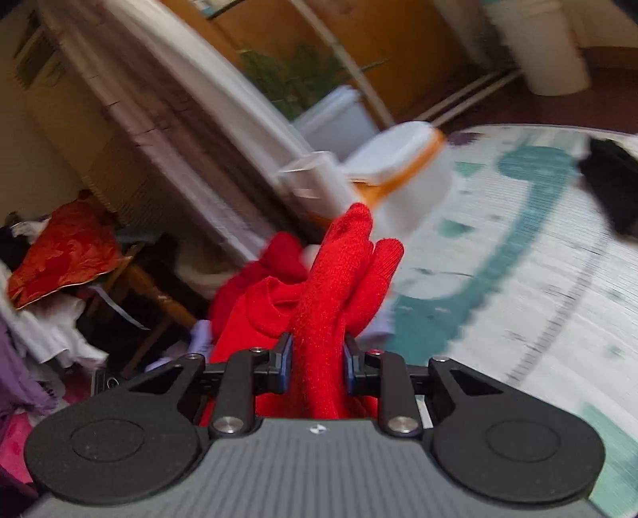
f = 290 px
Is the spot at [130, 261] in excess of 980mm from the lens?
No.
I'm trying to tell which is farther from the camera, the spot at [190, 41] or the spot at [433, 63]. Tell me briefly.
the spot at [433, 63]
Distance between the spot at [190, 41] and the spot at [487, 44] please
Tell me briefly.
I'd say 1269mm.
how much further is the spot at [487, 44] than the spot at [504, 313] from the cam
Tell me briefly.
Around 519mm, I think.
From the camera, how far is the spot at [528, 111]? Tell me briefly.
Roughly 701mm.
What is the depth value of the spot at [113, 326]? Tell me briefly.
687mm, roughly.
